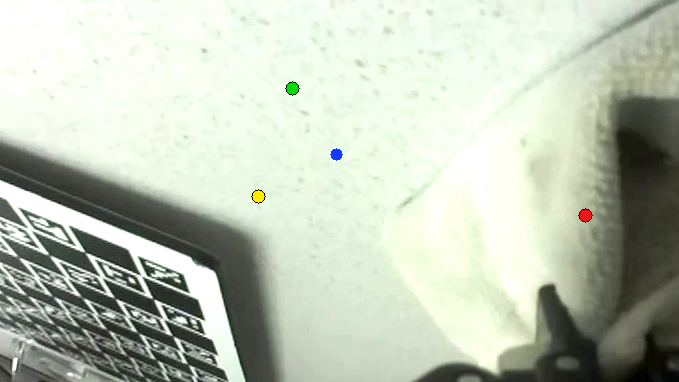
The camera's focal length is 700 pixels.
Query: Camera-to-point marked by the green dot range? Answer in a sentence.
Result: The point marked by the green dot sits about 8.7 inches away.
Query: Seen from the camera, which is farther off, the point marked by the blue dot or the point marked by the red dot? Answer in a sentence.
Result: That would be the point marked by the blue dot.
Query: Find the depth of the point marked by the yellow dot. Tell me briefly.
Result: About 11.5 inches from the camera.
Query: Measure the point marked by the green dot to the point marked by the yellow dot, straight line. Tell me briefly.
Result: Straight line: 3.1 inches.
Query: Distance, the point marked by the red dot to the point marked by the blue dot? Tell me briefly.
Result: Best guess: 4.6 inches.
